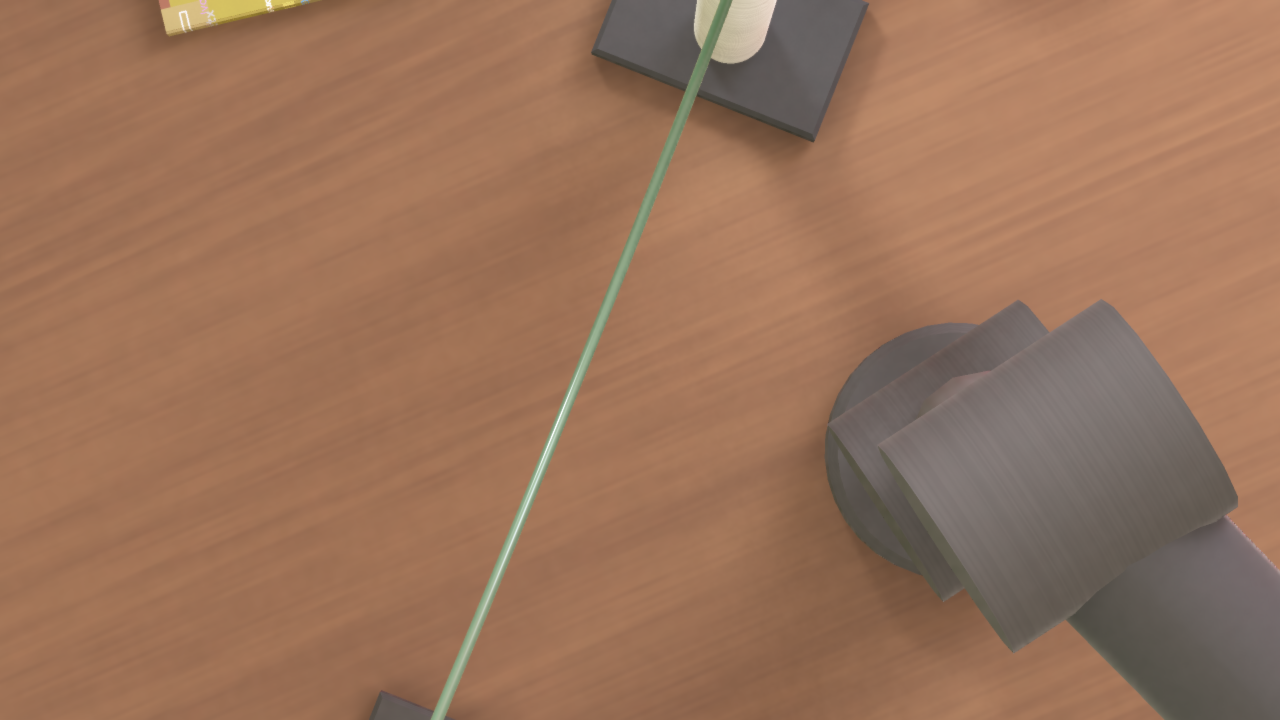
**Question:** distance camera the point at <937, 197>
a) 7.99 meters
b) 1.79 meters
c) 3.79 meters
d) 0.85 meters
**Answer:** b)

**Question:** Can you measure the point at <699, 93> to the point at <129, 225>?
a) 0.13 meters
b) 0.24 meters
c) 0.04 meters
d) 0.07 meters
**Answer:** b)

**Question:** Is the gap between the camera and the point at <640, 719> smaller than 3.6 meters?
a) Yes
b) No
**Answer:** a)

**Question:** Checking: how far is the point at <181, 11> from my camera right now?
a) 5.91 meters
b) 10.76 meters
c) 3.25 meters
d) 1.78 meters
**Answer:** d)

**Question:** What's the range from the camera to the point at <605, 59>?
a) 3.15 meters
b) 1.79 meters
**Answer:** b)

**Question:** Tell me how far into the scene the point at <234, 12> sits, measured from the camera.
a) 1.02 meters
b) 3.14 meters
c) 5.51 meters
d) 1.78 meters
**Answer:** d)

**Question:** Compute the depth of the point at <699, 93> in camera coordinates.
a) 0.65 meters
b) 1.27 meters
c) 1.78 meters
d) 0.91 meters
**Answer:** c)

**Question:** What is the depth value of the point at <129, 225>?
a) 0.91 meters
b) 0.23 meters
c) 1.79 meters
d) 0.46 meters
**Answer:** c)

